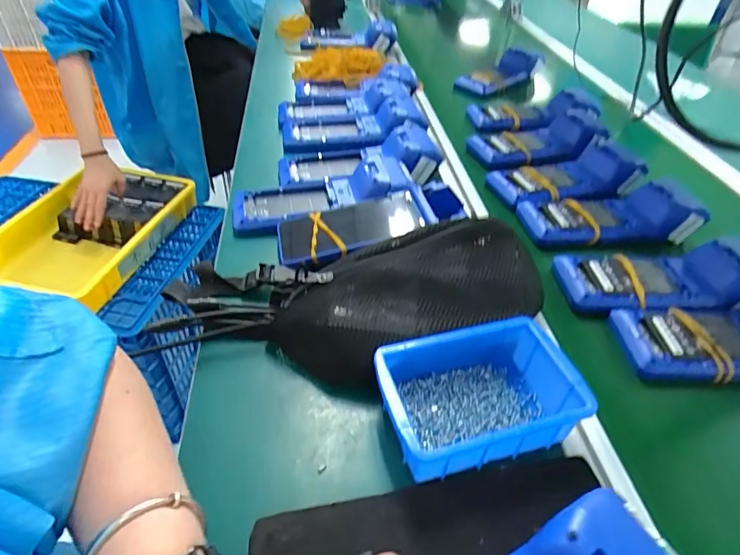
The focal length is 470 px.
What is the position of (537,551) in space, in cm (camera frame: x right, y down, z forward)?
(9.9, 16.3, 27.9)

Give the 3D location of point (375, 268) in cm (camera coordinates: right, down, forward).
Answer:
(0.5, -0.9, 42.9)

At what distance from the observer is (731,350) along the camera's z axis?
17.30 inches

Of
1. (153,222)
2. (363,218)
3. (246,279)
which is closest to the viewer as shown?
(246,279)

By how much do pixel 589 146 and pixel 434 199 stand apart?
0.332m

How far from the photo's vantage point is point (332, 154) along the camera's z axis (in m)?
0.673

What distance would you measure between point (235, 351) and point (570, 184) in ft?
1.685

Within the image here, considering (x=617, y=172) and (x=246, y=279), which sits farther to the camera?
(x=617, y=172)

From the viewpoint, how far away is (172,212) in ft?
3.357

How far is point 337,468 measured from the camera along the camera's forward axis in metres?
0.353

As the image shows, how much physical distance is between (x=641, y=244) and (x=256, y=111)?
76.9 centimetres

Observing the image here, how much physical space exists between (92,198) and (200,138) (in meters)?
0.310

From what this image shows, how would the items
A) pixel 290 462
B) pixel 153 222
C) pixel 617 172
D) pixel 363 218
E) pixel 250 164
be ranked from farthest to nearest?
pixel 250 164 → pixel 153 222 → pixel 617 172 → pixel 363 218 → pixel 290 462

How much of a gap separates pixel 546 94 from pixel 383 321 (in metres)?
0.971

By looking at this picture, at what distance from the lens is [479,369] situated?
41.5cm

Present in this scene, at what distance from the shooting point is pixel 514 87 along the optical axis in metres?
1.012

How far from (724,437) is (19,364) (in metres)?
1.069

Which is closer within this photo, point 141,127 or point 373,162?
point 373,162

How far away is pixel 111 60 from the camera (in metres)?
0.915

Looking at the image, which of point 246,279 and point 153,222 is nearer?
point 246,279

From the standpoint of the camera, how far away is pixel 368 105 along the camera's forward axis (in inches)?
31.41

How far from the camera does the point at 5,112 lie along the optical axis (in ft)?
6.314

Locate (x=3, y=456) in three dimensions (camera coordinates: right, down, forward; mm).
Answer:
(-177, 86, 226)
